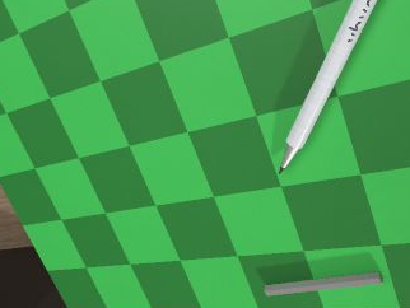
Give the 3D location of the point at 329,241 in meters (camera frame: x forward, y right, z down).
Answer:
(0.285, 0.063, 0.044)

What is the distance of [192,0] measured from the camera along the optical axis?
0.26 meters

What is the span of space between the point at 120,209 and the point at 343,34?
16.7 centimetres

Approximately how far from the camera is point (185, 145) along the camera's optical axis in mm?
293

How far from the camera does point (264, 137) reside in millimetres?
273

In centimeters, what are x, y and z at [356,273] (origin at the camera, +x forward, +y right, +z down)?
(28.6, 7.7, 6.1)

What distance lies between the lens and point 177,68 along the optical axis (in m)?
0.28

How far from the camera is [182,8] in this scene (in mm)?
261

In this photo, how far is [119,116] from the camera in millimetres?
302

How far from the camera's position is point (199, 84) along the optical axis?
10.80 inches

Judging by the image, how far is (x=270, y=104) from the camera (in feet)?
0.87

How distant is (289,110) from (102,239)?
15.7 centimetres

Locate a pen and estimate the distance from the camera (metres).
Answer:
(355, 18), 0.226 metres
